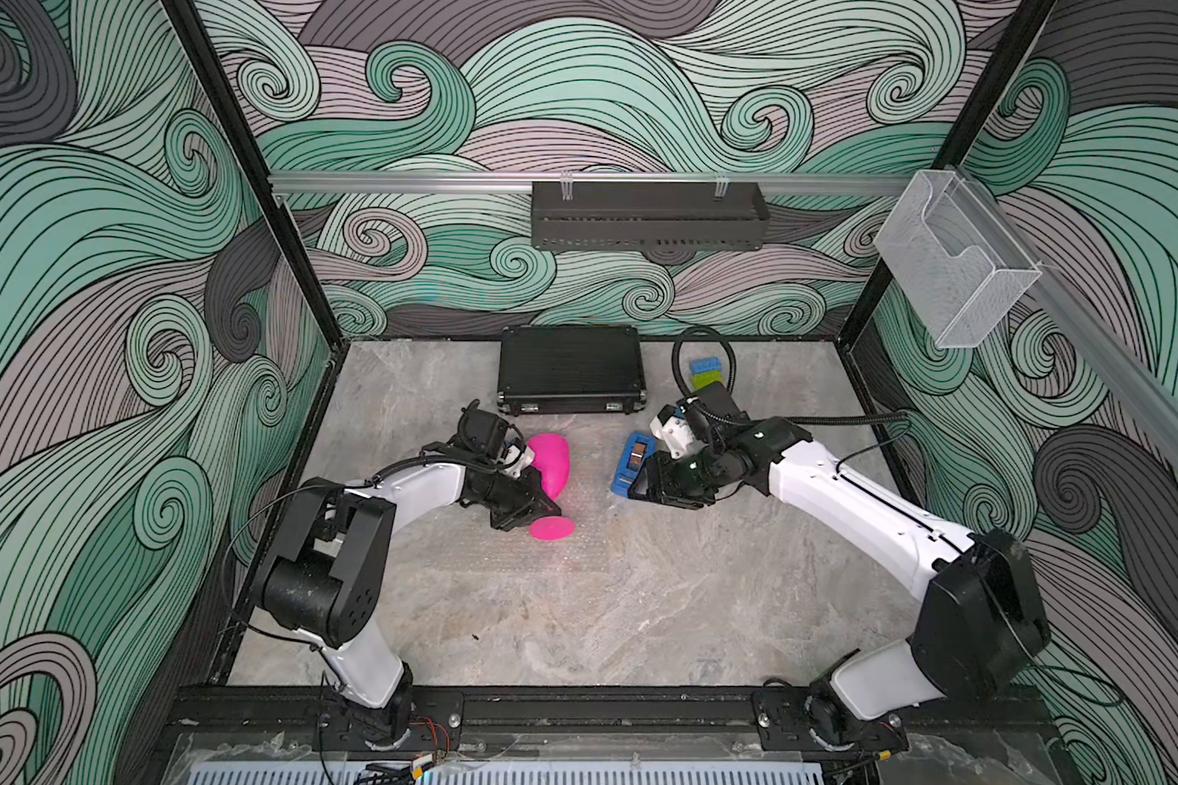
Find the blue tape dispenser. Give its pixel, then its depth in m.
(640, 446), 0.996 m
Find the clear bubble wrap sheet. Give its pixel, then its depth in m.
(469, 558), 0.896 m
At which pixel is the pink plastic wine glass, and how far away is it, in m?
(551, 453), 0.934 m
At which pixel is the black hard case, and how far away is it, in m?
(593, 356), 1.169 m
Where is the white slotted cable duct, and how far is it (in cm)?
(443, 780), 71.1 cm
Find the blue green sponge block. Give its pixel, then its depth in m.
(704, 373), 1.152 m
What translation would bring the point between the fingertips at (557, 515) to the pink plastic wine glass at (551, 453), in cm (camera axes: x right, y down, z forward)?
-1.1, -9.7, 4.3
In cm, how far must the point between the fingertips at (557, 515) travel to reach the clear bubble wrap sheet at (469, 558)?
16.4
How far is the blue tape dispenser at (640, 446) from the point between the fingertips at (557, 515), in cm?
21.0
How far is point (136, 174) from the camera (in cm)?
70.6
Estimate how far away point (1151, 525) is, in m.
0.63
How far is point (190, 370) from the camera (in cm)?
81.4
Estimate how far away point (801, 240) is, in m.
1.09
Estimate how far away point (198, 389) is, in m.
0.83
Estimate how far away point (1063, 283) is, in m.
0.73
